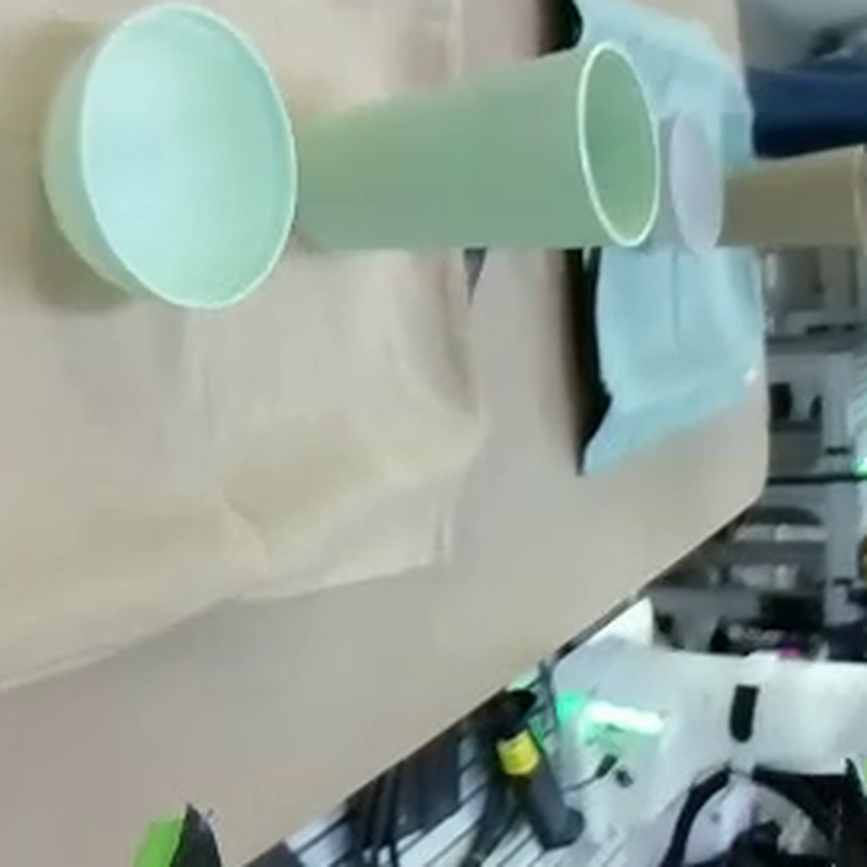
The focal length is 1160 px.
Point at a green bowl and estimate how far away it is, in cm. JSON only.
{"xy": [174, 158], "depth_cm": 46.0}
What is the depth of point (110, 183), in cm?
43.7
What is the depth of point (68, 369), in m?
0.450
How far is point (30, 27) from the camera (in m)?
0.431
